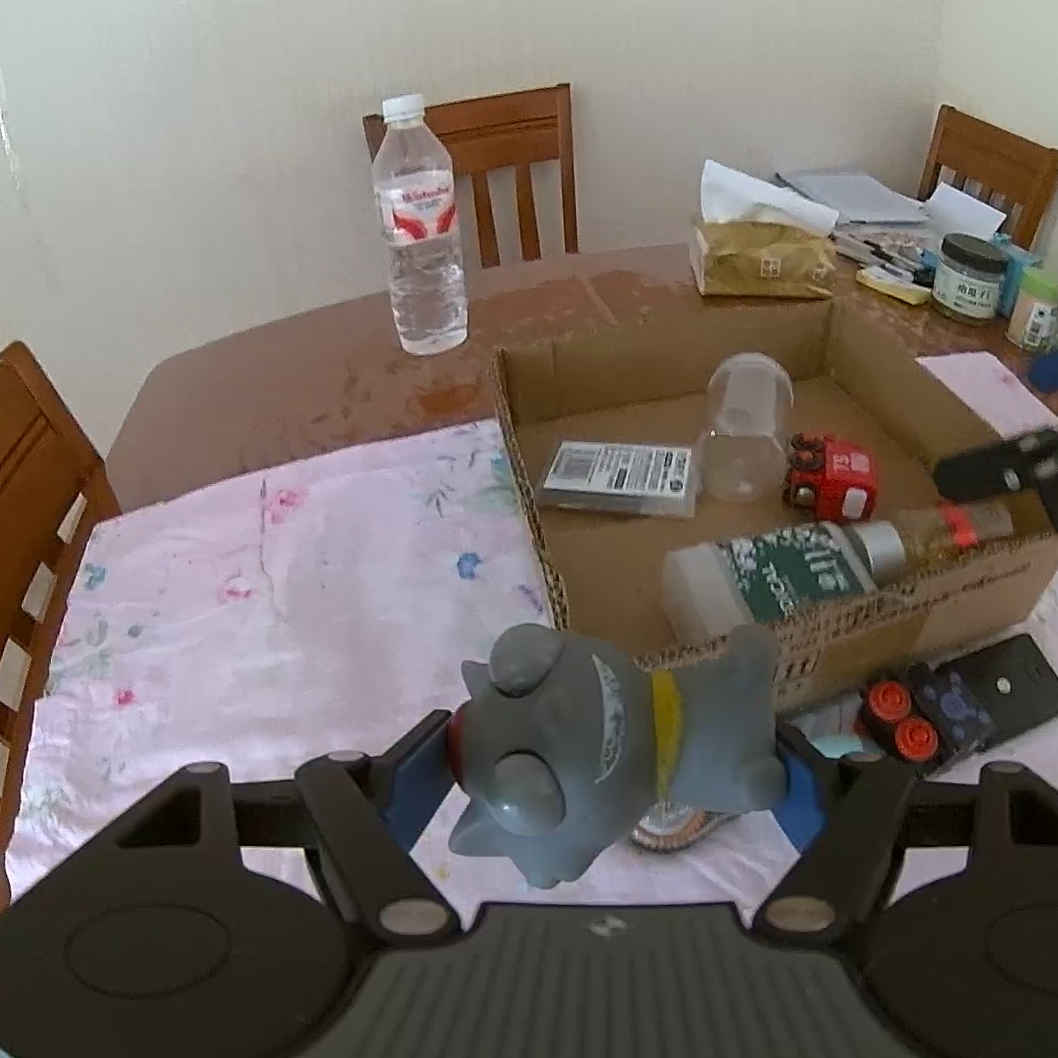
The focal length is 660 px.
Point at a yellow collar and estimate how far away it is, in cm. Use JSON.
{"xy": [660, 682], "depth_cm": 12.9}
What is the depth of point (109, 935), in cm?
4.5
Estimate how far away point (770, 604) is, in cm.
26.2
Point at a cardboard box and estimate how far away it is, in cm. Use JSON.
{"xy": [631, 384], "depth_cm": 42.4}
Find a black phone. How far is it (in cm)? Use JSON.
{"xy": [1008, 674], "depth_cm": 28.3}
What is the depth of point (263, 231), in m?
1.016
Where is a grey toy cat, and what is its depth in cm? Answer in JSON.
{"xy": [572, 741], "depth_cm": 11.7}
